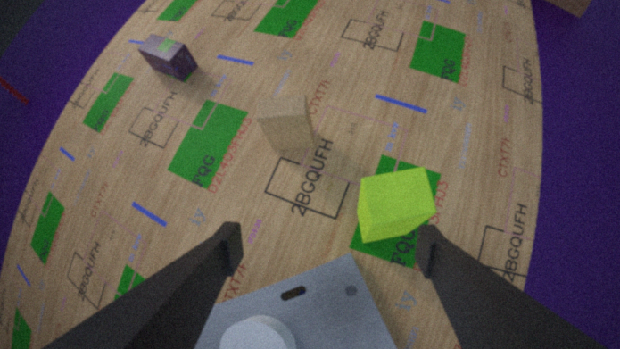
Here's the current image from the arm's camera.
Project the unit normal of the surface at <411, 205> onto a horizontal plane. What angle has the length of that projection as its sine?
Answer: 0 deg.
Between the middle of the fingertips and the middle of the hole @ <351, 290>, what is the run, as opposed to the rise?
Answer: 0.029 meters.
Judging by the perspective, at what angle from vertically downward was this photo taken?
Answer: 21 deg.
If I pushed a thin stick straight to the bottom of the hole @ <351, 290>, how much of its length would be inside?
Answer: 0.007 meters.
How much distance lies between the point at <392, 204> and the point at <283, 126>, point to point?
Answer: 0.123 meters.
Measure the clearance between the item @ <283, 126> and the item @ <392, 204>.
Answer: 0.076 meters.
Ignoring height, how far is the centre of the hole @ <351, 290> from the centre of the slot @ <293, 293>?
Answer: 0.047 meters.
